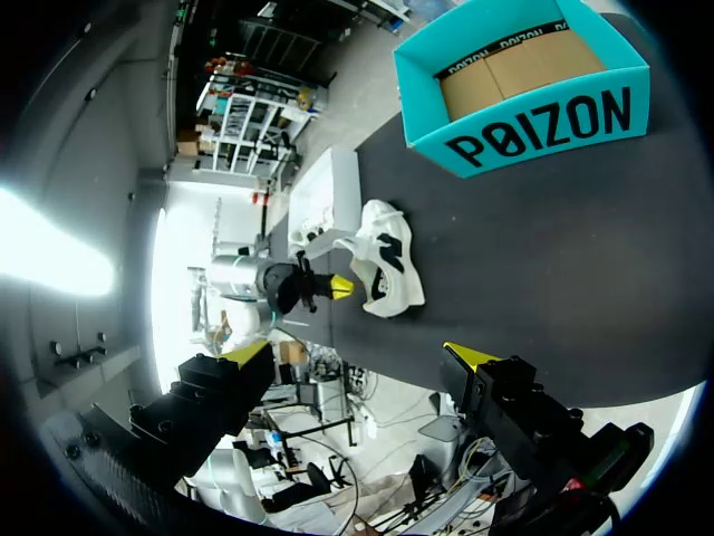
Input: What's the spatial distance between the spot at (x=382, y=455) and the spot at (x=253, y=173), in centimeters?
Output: 565.8 centimeters
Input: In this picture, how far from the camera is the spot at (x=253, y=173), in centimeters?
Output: 484.2 centimeters
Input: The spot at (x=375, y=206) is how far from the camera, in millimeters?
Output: 535 millimeters
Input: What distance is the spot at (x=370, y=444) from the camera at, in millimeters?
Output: 1729 millimeters
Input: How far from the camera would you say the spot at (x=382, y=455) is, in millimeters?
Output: 1597 millimeters
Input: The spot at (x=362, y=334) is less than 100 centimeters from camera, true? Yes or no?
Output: Yes
